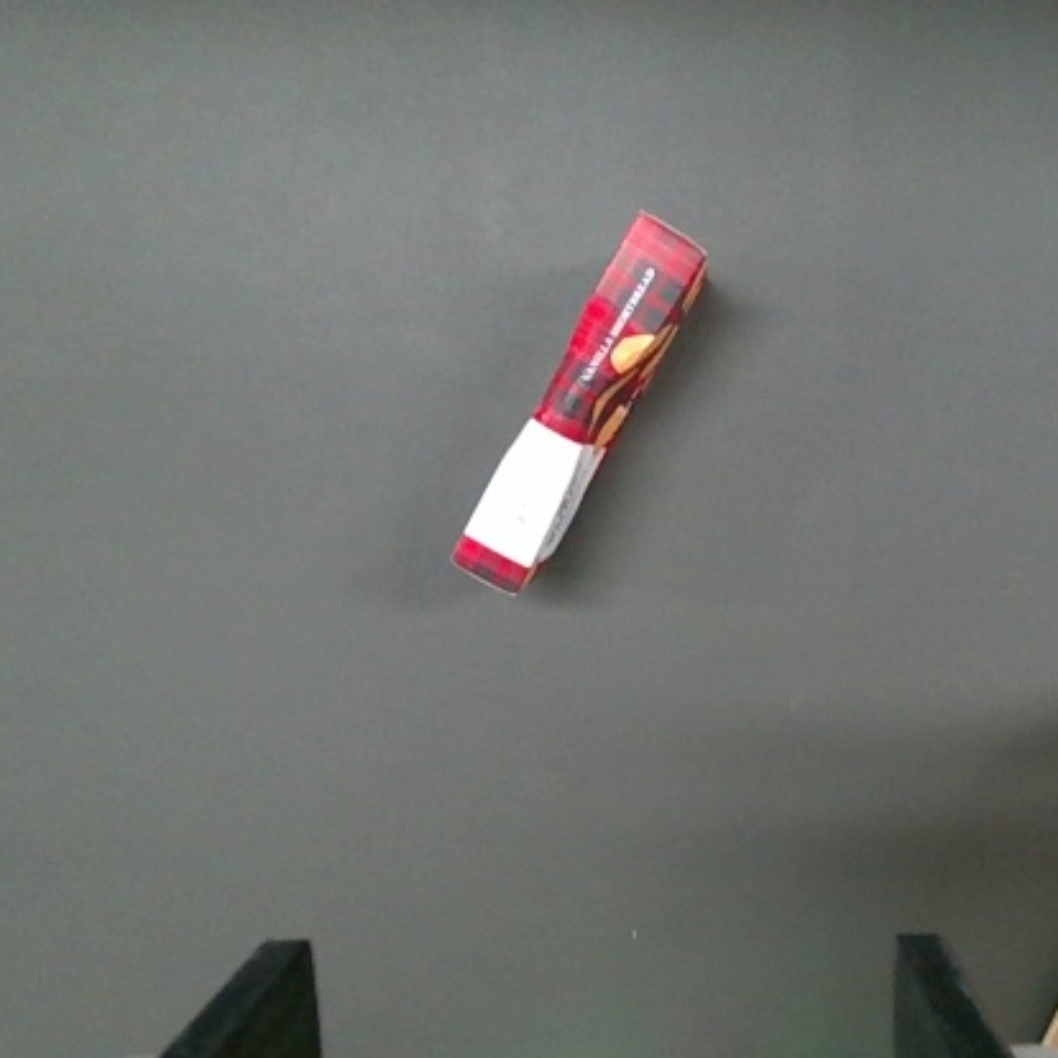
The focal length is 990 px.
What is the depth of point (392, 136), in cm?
59.1
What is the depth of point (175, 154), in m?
0.594
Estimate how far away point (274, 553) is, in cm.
64.2
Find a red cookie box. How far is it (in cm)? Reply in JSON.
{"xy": [581, 399], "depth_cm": 51.8}
